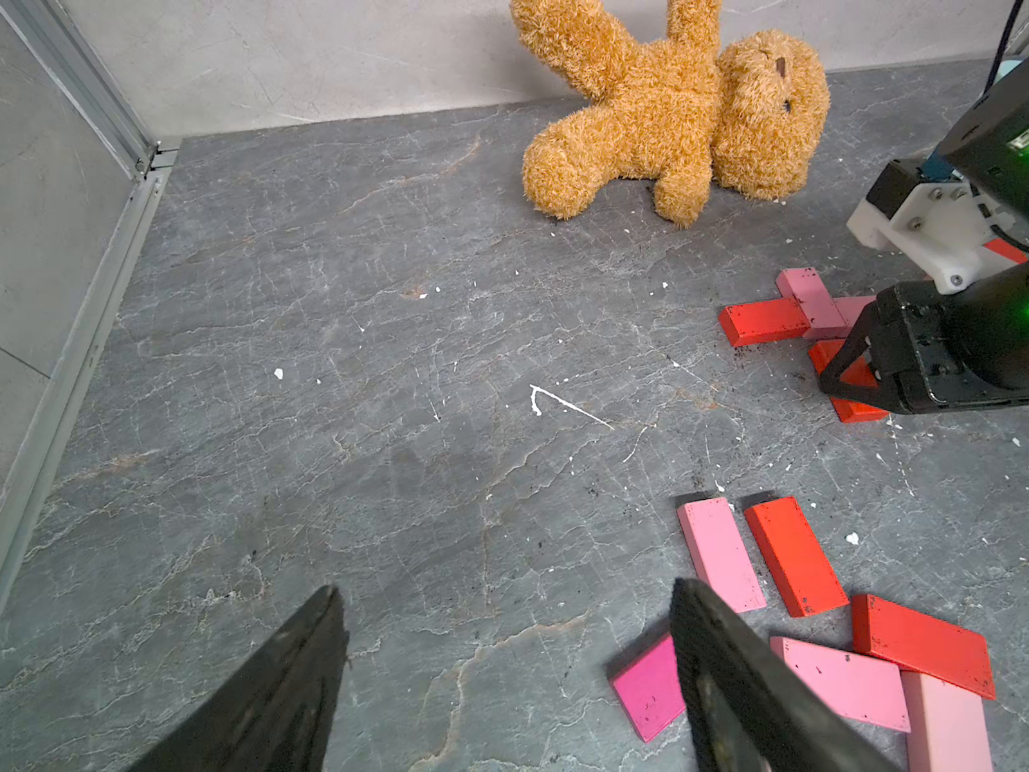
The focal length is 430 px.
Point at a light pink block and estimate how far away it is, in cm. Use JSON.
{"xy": [710, 532], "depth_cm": 26.5}
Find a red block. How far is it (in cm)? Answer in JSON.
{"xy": [903, 636], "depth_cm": 24.0}
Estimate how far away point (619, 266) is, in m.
0.390
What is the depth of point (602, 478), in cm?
29.7
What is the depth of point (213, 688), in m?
0.242
